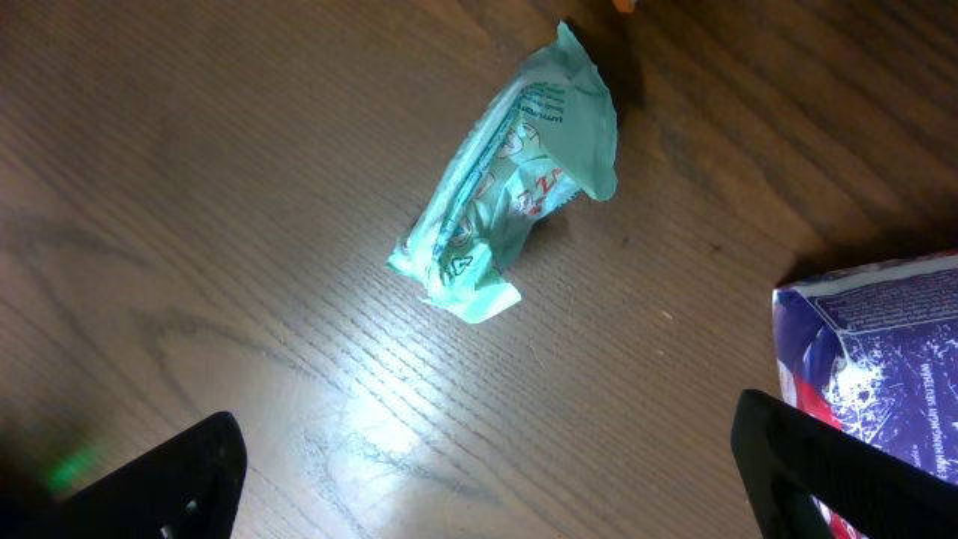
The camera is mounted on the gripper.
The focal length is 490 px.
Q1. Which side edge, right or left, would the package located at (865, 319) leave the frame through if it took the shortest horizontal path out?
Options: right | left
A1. right

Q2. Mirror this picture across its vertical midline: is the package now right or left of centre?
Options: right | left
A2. left

